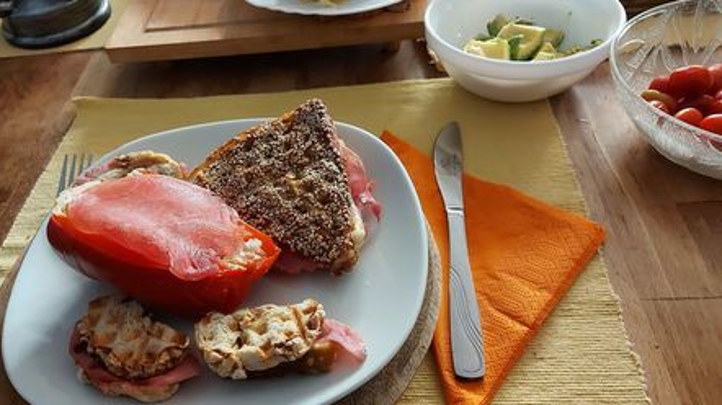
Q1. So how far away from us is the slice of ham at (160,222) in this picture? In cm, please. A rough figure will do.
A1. 60 cm.

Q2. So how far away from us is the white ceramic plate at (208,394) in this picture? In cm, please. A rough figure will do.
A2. 58 cm.

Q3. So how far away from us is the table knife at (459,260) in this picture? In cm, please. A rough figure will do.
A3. 66 cm.

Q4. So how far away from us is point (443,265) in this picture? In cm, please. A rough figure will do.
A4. 67 cm.

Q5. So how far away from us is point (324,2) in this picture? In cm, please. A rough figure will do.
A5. 87 cm.

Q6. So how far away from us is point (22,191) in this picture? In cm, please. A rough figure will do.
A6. 80 cm.

